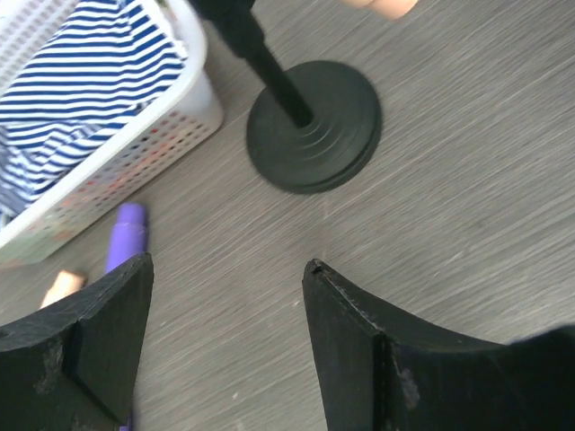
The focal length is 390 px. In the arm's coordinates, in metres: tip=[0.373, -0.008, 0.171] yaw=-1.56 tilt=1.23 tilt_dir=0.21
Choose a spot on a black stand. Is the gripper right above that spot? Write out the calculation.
Black stand: at (314, 126)
Where the gripper would land: (334, 302)
Error right in the picture: about 0.000 m
Error up in the picture: about 0.131 m
Picture right, in the arm's axes = (cos(yaw), sin(yaw)) = (cos(-1.56), sin(-1.56)) = (0.011, -1.000)
Picture up, in the arm's axes = (-sin(yaw), cos(yaw)) = (1.000, 0.011)
Move = error right * picture right + error up * picture up = 0.000 * (0.011, -1.000) + 0.131 * (1.000, 0.011) = (0.131, 0.001) m
Target = tip + move = (0.373, -0.008) + (0.131, 0.001) = (0.504, -0.007) m
Length of the move = sqrt(0.131^2 + 0.001^2) = 0.131 m
Lined up (within 0.02 m)? 0.131 >= 0.02, so no
